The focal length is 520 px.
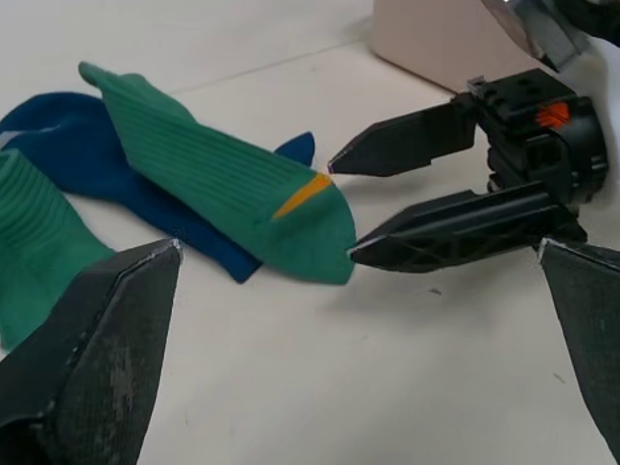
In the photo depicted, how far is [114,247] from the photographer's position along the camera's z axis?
0.248 meters

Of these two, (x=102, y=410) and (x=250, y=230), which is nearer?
(x=102, y=410)

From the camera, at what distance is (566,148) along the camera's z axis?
0.190m

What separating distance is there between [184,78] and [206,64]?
30mm

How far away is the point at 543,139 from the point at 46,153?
0.244 metres

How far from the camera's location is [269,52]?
41.9 centimetres

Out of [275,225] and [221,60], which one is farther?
[221,60]

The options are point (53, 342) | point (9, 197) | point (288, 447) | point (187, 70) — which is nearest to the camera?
point (53, 342)

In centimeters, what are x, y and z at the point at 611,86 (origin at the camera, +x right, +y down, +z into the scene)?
(10.6, -5.1, 18.0)

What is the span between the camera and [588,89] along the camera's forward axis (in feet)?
0.618

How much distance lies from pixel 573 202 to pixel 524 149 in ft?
0.094

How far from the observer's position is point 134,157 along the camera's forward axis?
0.253 meters

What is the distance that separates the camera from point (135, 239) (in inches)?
9.97

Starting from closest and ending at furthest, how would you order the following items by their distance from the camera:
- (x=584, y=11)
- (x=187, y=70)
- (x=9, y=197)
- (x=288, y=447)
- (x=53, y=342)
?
(x=53, y=342)
(x=584, y=11)
(x=288, y=447)
(x=9, y=197)
(x=187, y=70)

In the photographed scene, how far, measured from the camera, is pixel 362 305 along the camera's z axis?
9.33 inches

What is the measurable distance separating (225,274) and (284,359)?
0.174ft

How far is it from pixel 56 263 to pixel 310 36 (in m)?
0.313

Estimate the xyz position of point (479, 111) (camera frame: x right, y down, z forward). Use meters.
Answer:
(0.077, -0.055, 0.235)

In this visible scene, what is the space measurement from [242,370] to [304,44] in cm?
31.6

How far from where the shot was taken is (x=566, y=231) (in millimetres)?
188

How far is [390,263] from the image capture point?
0.648ft

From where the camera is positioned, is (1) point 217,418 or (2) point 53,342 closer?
(2) point 53,342

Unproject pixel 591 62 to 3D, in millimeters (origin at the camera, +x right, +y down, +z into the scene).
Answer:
(99, -60, 179)
